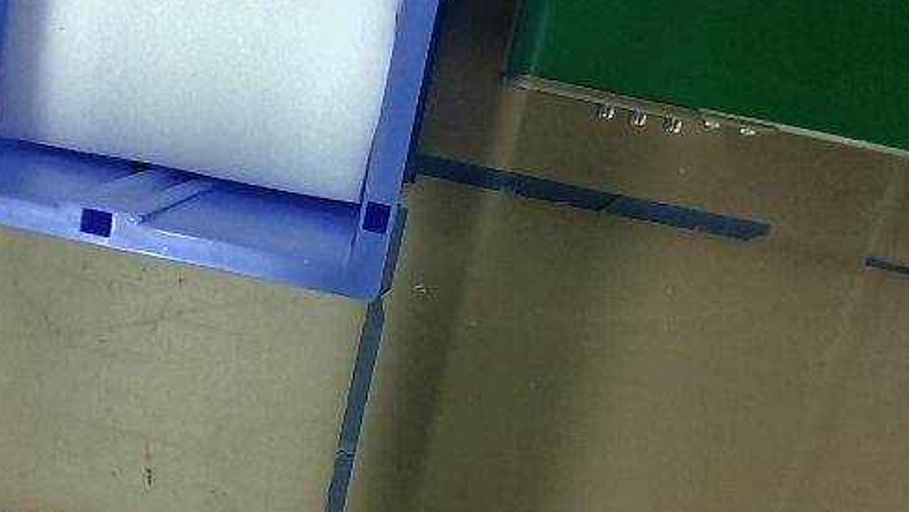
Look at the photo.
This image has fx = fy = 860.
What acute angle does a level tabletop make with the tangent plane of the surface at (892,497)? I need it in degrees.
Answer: 0 deg
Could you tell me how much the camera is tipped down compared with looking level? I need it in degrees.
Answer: 80 deg
